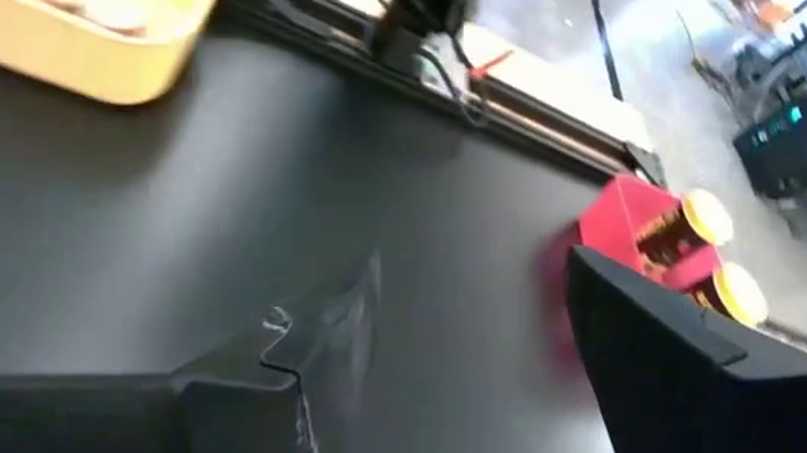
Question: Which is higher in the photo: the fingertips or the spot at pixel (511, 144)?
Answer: the spot at pixel (511, 144)

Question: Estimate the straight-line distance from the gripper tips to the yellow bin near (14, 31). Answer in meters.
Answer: 0.326 m

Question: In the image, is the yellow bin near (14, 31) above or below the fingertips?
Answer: above

